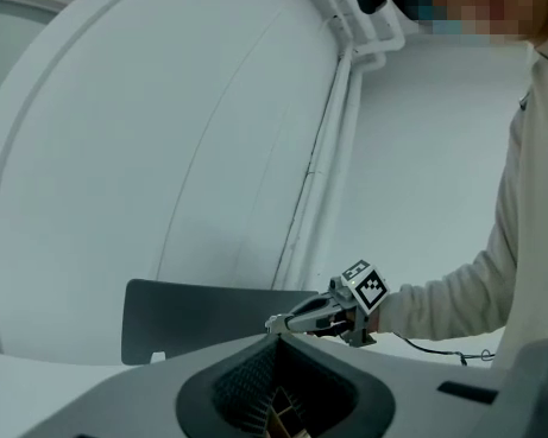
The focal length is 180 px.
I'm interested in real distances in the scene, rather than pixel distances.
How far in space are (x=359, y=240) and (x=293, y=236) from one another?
50.0 centimetres

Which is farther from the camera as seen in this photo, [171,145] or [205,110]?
[205,110]

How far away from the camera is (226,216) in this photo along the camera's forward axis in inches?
23.78

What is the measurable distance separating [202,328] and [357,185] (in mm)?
1200

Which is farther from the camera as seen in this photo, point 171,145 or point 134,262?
point 171,145

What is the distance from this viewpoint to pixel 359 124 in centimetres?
132.3

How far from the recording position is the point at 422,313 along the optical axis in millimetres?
248

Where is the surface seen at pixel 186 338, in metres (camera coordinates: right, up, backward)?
(-0.247, -0.321, -0.395)

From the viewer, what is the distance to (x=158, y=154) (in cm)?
43.5

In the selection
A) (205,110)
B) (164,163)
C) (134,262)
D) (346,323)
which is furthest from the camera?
(205,110)

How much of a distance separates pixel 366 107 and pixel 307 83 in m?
0.803

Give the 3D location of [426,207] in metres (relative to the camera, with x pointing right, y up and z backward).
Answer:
(0.883, 0.101, -0.871)

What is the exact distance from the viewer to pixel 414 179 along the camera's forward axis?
95.7cm

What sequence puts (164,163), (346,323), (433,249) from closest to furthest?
(346,323) < (164,163) < (433,249)

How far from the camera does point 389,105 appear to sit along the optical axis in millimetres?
1214

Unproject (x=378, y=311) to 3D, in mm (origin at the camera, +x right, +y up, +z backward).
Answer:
(204, -173, -286)

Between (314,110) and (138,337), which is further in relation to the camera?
(314,110)

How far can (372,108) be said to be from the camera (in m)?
1.294

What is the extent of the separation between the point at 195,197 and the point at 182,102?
0.285 m

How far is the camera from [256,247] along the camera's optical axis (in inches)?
27.96

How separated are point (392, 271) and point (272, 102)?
1034 mm

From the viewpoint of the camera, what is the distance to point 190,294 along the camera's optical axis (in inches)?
15.92

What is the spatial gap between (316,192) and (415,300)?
61.5cm
